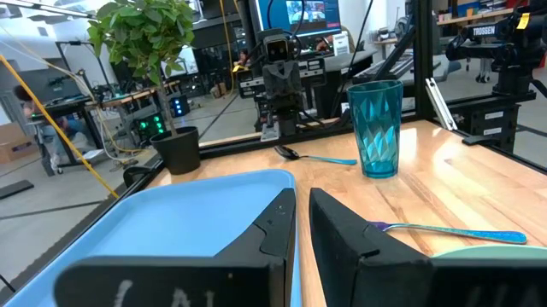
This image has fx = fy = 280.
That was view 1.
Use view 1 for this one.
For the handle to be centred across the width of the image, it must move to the left.
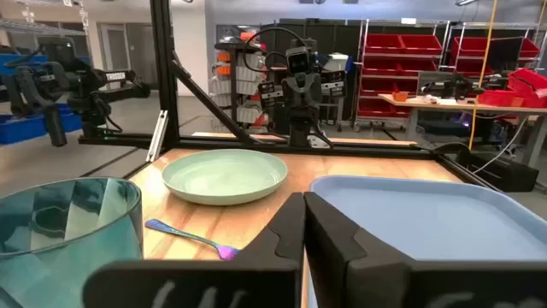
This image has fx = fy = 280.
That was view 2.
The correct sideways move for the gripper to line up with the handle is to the left.
